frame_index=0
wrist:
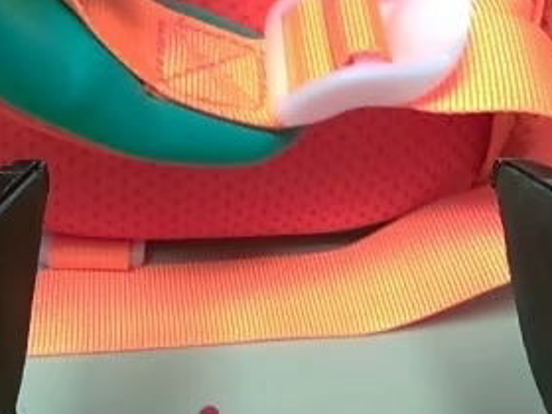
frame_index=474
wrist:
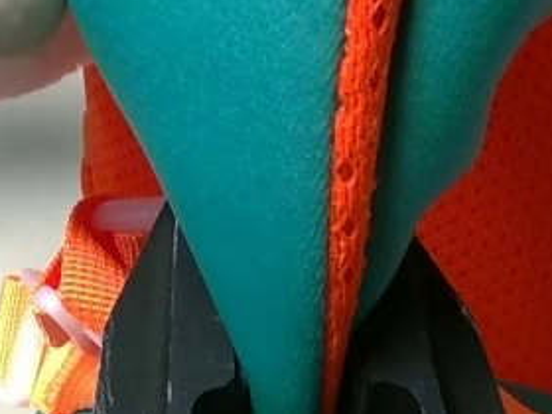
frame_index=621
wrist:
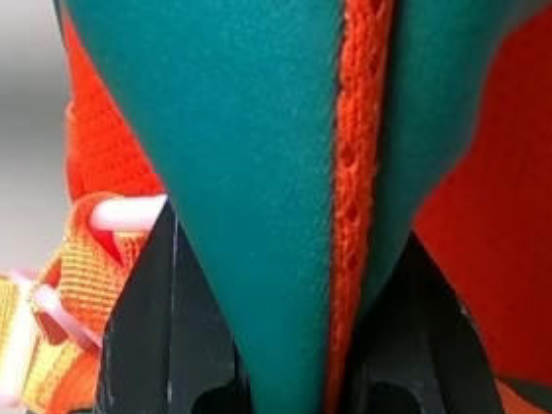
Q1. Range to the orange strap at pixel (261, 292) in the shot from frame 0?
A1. 192 mm

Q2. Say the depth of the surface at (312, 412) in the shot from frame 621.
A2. 85 mm

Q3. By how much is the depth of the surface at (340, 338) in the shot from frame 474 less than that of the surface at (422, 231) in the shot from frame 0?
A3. 114 mm

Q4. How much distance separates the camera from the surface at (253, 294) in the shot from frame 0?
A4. 192 mm

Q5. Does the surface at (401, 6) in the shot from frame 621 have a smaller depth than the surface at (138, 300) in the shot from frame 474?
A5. Yes

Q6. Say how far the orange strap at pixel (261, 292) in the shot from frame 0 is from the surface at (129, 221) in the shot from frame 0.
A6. 37 mm

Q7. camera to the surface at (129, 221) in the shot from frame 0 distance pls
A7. 189 mm

